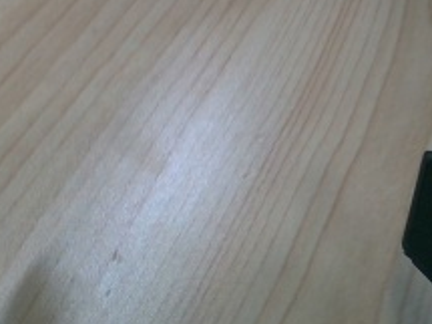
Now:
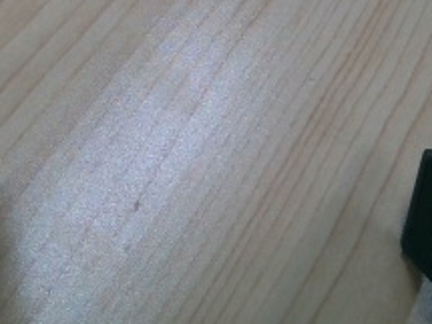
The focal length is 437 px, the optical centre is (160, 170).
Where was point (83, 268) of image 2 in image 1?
[70, 313]
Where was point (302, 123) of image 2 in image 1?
[254, 174]
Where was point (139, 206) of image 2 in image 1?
[117, 256]
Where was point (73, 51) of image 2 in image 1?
[57, 127]
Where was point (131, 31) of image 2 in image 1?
[106, 106]
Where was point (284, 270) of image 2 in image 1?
[243, 303]
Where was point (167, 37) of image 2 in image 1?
[136, 109]
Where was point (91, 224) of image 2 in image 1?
[76, 274]
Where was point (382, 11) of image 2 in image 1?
[319, 72]
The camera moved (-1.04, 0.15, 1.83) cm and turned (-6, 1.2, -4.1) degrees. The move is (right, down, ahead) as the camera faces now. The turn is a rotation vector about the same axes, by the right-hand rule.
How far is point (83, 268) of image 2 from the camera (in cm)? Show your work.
In image 1: (70, 313)
Lens distortion: small
With the camera's turn undone = (70, 313) rotated by (6, -1.2, 4.1) degrees = (55, 258)
Shift in x = 55 - 83 = -28 px
Pixels from centre = 55 - 160 = -105 px
Depth = (focal length * move right - pixels from centre * move ahead) / shift = (437 * (-1.04) - (-105) * 1.83) / (-28) = (-454.48 - (-192.15)) / (-28) = -262.33 / (-28) = 9.4 cm
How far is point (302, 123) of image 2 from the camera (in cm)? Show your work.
In image 1: (254, 174)
Lens distortion: small
With the camera's turn undone = (254, 174) rotated by (6, -1.2, 4.1) degrees = (246, 135)
Shift in x = 246 - 302 = -56 px
Pixels from centre = 246 - 160 = 86 px
Depth = (focal length * move right - pixels from centre * move ahead) / shift = (437 * (-1.04) - 86 * 1.83) / (-56) = (-454.48 - 157.38) / (-56) = -611.86 / (-56) = 10.9 cm
